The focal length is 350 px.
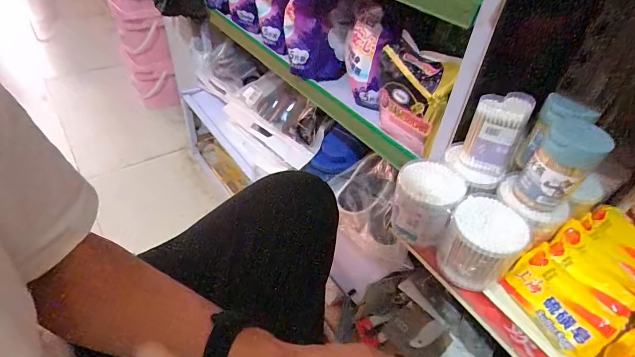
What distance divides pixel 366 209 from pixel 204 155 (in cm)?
80.7

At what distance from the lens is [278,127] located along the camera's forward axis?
2.845ft

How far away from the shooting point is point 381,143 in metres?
0.568

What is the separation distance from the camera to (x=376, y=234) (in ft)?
2.244

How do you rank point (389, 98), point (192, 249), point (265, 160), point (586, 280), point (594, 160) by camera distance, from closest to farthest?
point (594, 160), point (586, 280), point (192, 249), point (389, 98), point (265, 160)

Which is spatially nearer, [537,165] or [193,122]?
[537,165]

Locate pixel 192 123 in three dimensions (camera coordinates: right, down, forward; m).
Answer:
(-0.466, -0.206, 1.303)

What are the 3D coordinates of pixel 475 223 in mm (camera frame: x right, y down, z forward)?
(156, 45, 345)

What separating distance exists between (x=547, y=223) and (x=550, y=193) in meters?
0.035

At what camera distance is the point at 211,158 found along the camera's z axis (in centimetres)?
129.8

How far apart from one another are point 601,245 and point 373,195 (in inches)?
15.55

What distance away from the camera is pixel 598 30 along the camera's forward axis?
1.443 ft

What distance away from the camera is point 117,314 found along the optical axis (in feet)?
0.977

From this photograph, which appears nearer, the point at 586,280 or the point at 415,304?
the point at 586,280

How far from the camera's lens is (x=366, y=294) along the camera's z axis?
0.617m

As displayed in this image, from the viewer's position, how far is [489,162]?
39.2 cm

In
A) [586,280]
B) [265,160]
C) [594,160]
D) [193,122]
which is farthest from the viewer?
[193,122]

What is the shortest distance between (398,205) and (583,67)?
342 mm

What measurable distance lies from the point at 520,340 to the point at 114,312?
0.388m

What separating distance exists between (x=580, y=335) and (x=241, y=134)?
0.843m

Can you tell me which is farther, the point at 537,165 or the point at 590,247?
the point at 590,247

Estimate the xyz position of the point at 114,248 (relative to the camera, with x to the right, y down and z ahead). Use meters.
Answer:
(-0.199, 0.069, 0.342)

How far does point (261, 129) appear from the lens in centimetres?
86.7
